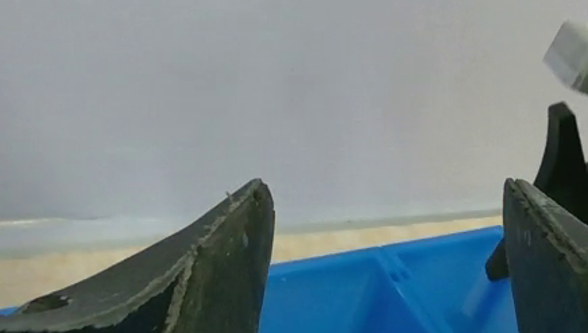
[INFO] the surface at (194, 229) observed depth: 11.5cm
[INFO] the surface at (495, 197) camera depth: 83.4cm
[INFO] depth of the surface at (23, 70): 52.2cm
